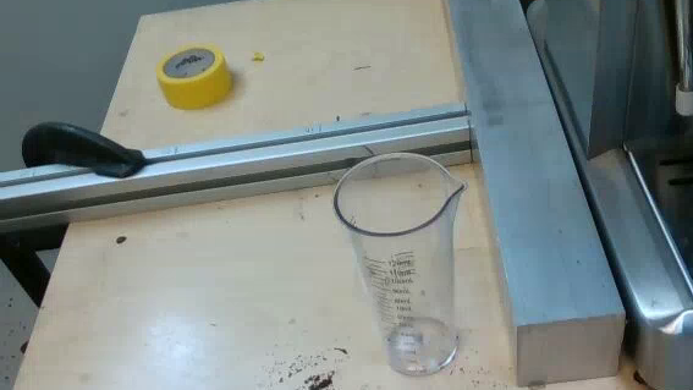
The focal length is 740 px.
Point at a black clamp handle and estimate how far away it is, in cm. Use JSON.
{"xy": [73, 147], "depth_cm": 50.3}
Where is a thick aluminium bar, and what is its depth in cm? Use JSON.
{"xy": [538, 202], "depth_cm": 40.2}
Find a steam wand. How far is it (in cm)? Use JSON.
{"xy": [689, 62], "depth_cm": 36.7}
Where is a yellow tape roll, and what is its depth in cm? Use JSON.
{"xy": [194, 76], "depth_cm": 57.8}
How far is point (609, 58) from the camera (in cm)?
37.4
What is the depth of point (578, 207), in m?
0.395
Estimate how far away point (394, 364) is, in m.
0.399
